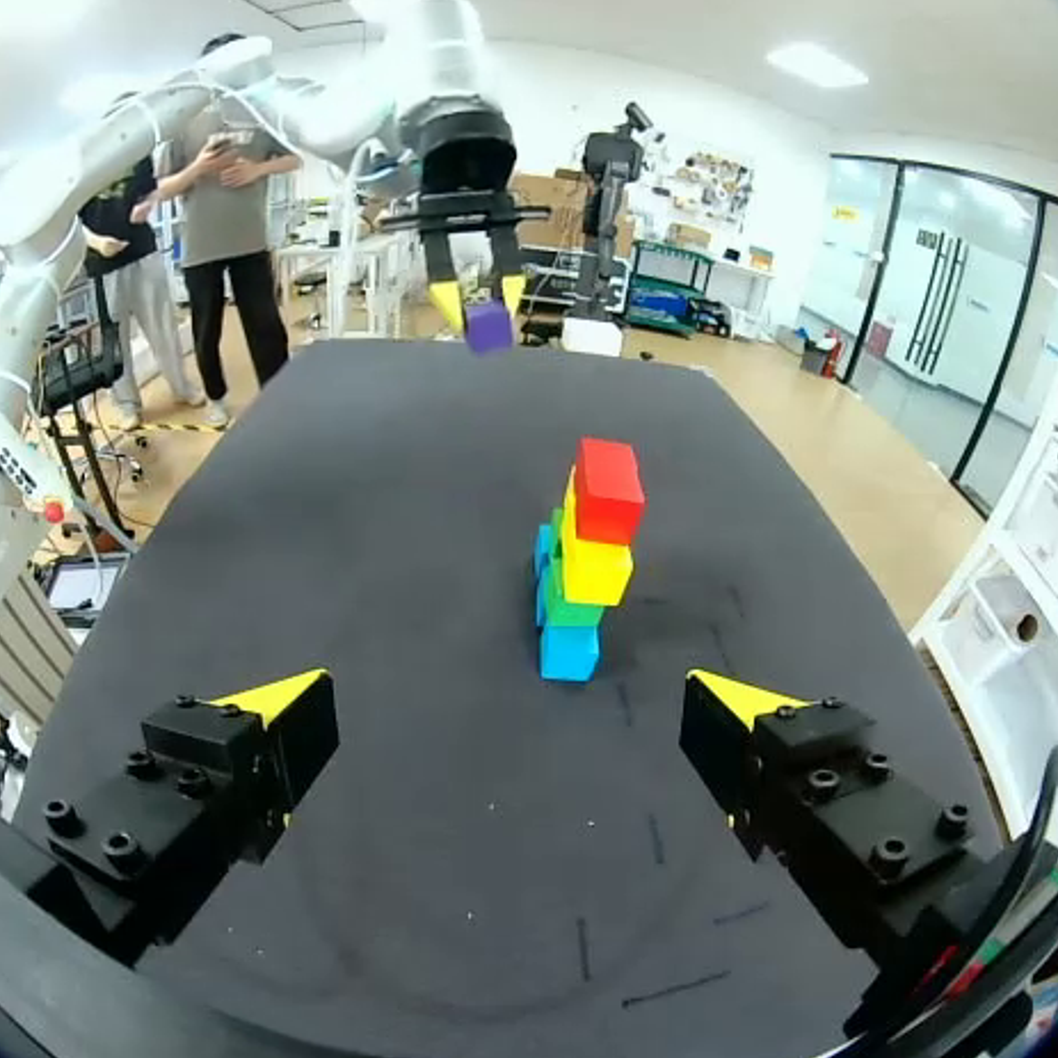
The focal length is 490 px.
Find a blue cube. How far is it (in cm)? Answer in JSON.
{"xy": [570, 650], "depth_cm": 27.5}
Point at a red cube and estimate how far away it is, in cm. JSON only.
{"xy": [606, 485], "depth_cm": 24.8}
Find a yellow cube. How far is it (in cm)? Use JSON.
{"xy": [595, 570], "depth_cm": 24.8}
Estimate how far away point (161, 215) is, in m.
2.895
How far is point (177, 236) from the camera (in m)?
3.082
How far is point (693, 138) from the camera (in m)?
3.255
